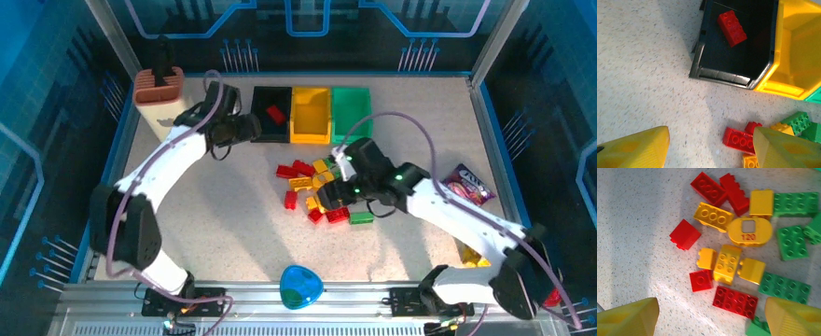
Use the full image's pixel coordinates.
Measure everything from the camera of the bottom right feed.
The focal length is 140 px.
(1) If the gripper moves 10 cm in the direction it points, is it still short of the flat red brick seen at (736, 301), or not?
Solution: No
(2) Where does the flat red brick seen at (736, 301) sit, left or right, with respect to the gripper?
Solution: right
